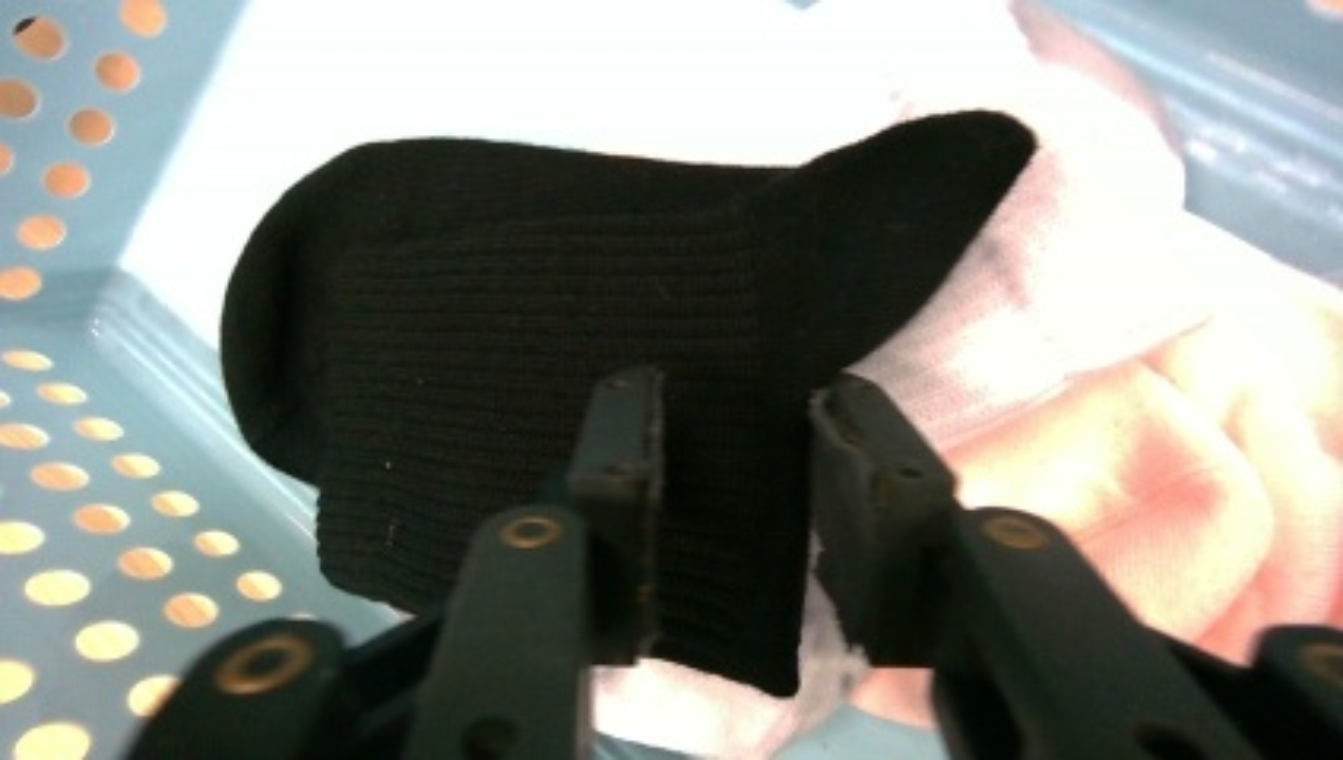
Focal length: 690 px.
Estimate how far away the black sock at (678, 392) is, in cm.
9.6
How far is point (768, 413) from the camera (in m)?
0.092
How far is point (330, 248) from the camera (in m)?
0.146
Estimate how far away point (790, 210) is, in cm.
9.0
